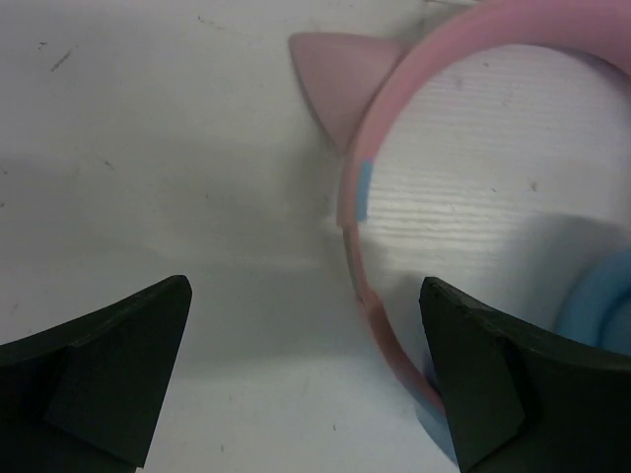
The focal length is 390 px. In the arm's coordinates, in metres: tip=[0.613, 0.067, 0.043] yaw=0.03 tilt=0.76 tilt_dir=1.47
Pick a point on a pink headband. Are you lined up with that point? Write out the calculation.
Pink headband: pixel (350, 195)
Where the gripper would land if lowered vertically: (299, 272)
Error right in the picture ~ 0.020 m
Error up in the picture ~ 0.033 m
Picture right, in the arm's axes = (cos(yaw), sin(yaw)) = (cos(0.03), sin(0.03)) = (1.000, 0.030)
Picture up, in the arm's axes = (-sin(yaw), cos(yaw)) = (-0.030, 1.000)
Move = error right * picture right + error up * picture up = 0.020 * (1.000, 0.030) + 0.033 * (-0.030, 1.000) = (0.019, 0.034) m
Goal = tip + move = (0.613, 0.067) + (0.019, 0.034) = (0.632, 0.101) m
Length of the move = sqrt(0.019**2 + 0.034**2) = 0.039 m
Lined up (within 0.02 m)? 0.039 >= 0.02, so no
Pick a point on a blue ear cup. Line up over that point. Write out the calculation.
Blue ear cup: pixel (596, 305)
Where the gripper would land if lowered vertically: (299, 272)
Error right in the picture ~ 0.138 m
Error up in the picture ~ -0.019 m
Picture right, in the arm's axes = (cos(yaw), sin(yaw)) = (cos(0.03), sin(0.03)) = (1.000, 0.030)
Picture up, in the arm's axes = (-sin(yaw), cos(yaw)) = (-0.030, 1.000)
Move = error right * picture right + error up * picture up = 0.138 * (1.000, 0.030) + (-0.019) * (-0.030, 1.000) = (0.139, -0.015) m
Goal = tip + move = (0.613, 0.067) + (0.139, -0.015) = (0.752, 0.052) m
Length of the move = sqrt(0.139**2 + (-0.015)**2) = 0.140 m
Lined up before the move (within 0.02 m)? 0.140 >= 0.02, so no
